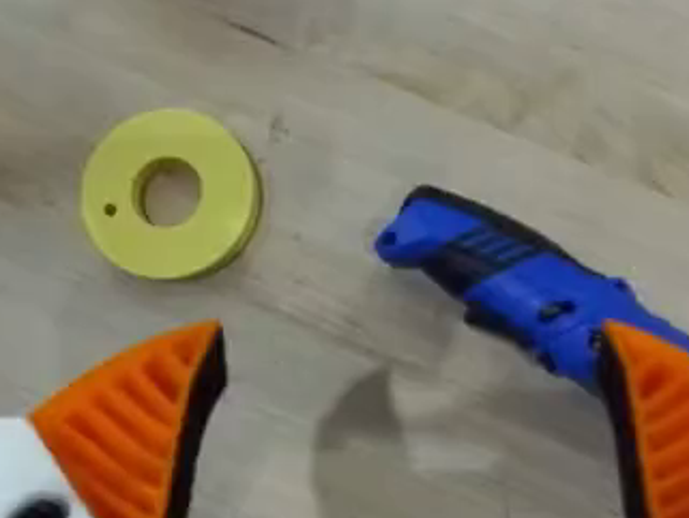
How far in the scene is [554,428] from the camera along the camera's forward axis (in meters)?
0.38

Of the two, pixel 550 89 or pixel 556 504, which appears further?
pixel 550 89

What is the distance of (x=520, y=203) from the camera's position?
40.6cm

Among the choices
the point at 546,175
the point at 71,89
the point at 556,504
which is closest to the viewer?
the point at 556,504

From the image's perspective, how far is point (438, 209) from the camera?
0.37 meters

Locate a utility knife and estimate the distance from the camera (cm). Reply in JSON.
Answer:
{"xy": [550, 304], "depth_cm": 33.8}

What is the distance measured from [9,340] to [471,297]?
0.791 ft

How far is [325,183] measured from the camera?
0.42 meters

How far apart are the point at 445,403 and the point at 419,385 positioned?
0.02 m

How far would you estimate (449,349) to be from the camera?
396mm

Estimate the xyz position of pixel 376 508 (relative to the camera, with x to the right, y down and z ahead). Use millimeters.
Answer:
(16, 124, 385)

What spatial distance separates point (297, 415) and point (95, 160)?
0.549 ft

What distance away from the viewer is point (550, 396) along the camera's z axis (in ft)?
1.27

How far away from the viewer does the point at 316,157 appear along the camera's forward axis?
1.378 feet

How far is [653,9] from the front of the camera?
0.42 m

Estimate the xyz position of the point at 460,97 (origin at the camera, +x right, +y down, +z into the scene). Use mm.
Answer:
(62, -85, 419)

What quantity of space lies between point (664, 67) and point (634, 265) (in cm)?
10.7

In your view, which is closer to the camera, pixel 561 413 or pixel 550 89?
pixel 561 413
